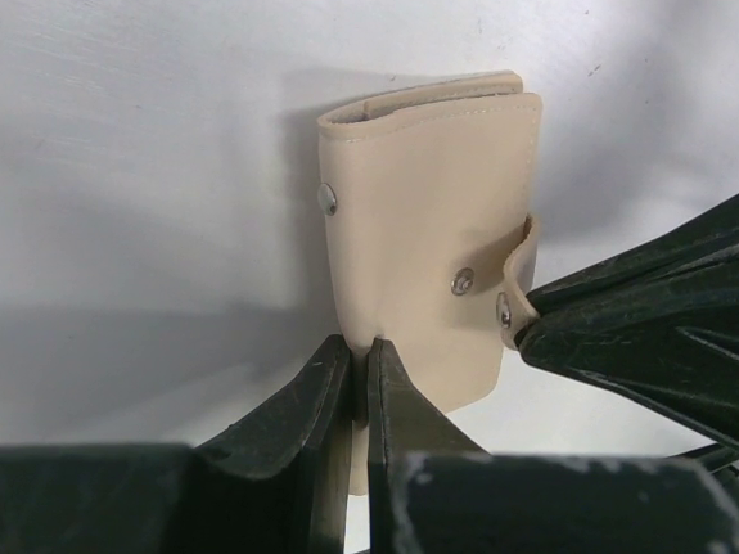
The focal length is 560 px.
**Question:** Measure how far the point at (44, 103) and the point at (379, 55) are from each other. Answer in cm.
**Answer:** 7.2 centimeters

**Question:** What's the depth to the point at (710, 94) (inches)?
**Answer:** 8.7 inches

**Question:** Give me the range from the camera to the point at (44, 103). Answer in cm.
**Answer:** 10.0 centimeters

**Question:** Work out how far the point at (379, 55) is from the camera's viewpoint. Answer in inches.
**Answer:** 5.2 inches

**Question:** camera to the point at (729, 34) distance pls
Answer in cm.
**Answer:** 21.2 centimeters

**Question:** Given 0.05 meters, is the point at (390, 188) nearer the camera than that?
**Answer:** no

